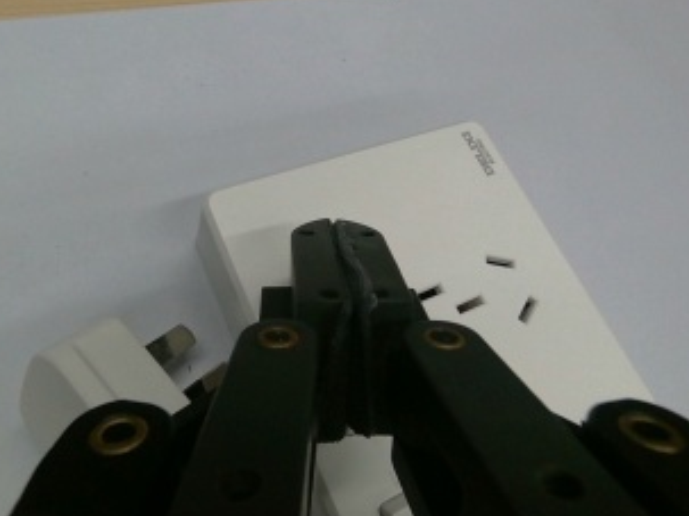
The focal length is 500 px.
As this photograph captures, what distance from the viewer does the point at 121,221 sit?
0.130 m

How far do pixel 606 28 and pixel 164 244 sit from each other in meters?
0.208

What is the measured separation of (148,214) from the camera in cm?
13.3

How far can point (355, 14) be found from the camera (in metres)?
0.186

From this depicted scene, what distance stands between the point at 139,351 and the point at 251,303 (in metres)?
0.025

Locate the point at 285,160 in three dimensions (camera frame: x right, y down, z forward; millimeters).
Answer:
(-19, -30, 153)

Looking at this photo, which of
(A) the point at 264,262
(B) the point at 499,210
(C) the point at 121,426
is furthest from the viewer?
(B) the point at 499,210

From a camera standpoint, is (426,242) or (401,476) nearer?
(401,476)

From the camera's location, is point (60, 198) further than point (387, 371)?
Yes

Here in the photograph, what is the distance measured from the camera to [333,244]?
0.095 meters

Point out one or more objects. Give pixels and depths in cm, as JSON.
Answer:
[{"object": "white power strip", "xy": [455, 248], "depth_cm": 12.4}]

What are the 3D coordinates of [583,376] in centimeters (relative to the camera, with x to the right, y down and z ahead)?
(5.6, 2.8, 12.1)

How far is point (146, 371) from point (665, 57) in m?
0.247

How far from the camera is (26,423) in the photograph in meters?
0.099

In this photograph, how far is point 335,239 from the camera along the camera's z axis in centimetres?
9.7

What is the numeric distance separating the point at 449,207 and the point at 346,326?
0.060 m

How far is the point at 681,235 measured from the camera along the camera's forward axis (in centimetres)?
18.6

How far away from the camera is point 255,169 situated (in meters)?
0.149
